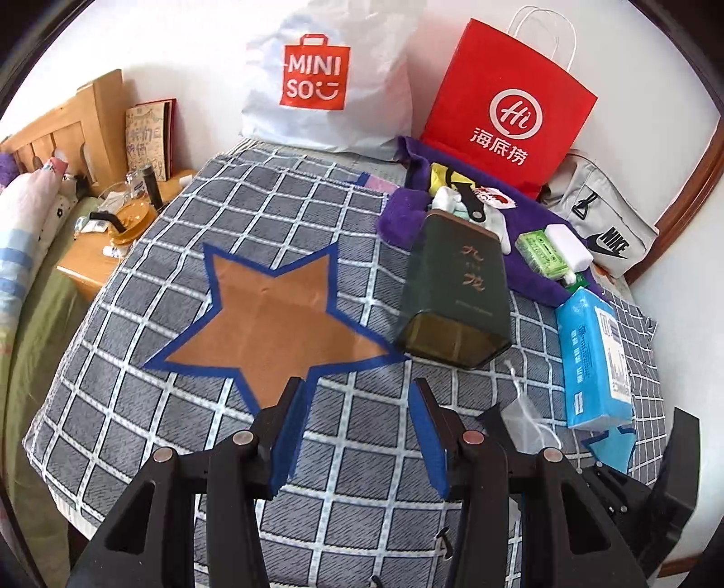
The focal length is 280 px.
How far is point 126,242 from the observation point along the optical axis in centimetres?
26.6

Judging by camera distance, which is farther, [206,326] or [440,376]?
[440,376]

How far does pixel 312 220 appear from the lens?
278 mm

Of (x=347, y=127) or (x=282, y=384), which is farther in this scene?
(x=347, y=127)

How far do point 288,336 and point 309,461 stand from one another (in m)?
0.09

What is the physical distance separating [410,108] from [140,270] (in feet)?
1.31

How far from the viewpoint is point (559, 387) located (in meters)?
0.24

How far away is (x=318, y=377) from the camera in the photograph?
0.20 m

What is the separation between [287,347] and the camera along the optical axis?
0.20 metres

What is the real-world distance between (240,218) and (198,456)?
9.83 inches

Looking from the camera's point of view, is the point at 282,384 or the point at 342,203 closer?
the point at 282,384

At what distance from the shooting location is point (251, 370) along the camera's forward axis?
18.7 centimetres

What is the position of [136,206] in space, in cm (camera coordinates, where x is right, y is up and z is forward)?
(-31.9, 15.6, 28.3)

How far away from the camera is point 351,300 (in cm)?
23.6

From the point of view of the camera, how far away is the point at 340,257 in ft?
0.85

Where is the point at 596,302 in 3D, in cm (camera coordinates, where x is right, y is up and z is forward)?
(28.9, 1.4, 24.5)

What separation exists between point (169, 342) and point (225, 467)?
0.16 m
